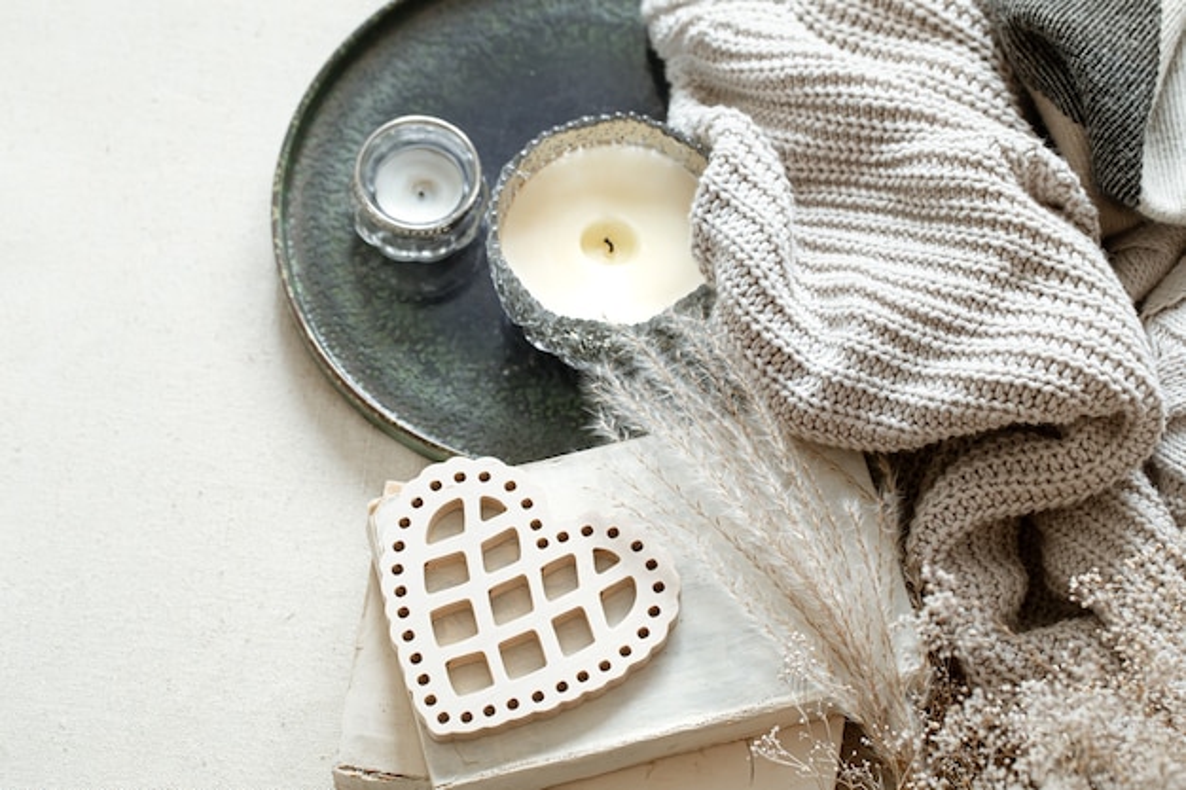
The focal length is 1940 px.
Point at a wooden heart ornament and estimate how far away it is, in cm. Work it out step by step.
Location: (512, 599)
Edges: (376, 550), (660, 645)
Apparent size = sqrt((660 - 376)^2 + (645 - 550)^2) = 299 px
Physical size: about 11.4 cm
Depth = focal length * physical size / apparent size = 1940 * 11.4 / 299 = 74.0 cm
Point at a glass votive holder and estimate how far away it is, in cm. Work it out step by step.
Location: (595, 233)
Edges: (550, 353), (641, 116)
Apparent size = sqrt((641 - 550)^2 + (353 - 116)^2) = 254 px
Physical size: about 10.5 cm
Depth = focal length * physical size / apparent size = 1940 * 10.5 / 254 = 80.2 cm
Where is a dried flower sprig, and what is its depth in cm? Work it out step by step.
Location: (777, 523)
Edges: (629, 334), (917, 739)
Apparent size = sqrt((917 - 629)^2 + (739 - 334)^2) = 497 px
Physical size: about 18.8 cm
Depth = focal length * physical size / apparent size = 1940 * 18.8 / 497 = 73.4 cm
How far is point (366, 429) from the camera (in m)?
0.829
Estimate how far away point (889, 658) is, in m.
0.710
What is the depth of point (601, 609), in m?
0.730
